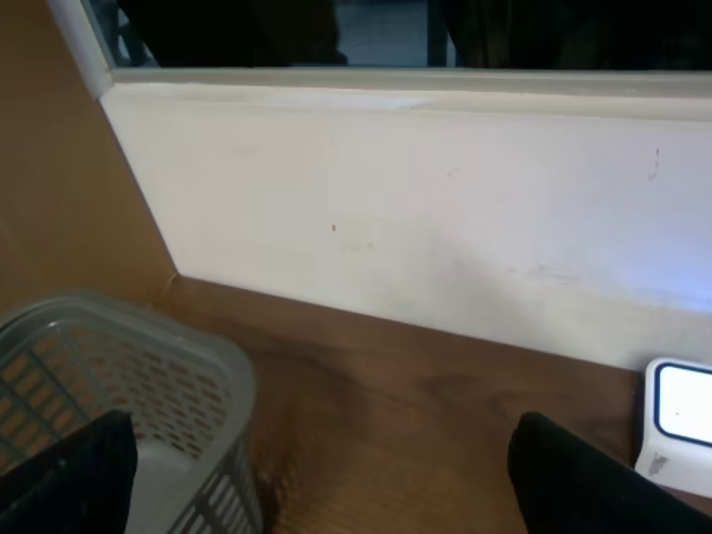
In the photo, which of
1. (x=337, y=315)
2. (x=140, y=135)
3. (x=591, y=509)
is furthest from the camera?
(x=337, y=315)

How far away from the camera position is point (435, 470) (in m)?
0.596

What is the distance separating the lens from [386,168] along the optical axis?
598mm

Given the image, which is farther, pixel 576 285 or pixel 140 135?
pixel 140 135

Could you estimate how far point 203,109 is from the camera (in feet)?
2.070

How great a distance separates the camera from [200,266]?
87.2 centimetres

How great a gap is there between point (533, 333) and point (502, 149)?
0.290 meters

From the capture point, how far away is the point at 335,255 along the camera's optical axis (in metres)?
0.731

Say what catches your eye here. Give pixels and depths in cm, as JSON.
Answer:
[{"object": "wall", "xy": [436, 223], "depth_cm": 62.7}]

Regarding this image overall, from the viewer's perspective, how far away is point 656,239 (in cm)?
54.2

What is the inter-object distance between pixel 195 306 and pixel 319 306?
22.8cm

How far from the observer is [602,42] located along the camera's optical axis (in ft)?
1.620

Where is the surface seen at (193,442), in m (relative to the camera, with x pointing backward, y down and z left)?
(-0.546, 0.205, 0.190)

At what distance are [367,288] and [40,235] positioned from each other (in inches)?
18.68

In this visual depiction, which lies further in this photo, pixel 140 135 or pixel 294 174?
pixel 140 135

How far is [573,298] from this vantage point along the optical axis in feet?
2.077

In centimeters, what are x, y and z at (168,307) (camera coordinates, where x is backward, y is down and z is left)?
(-84.9, 7.4, 34.1)

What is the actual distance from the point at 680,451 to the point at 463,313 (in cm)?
29.3
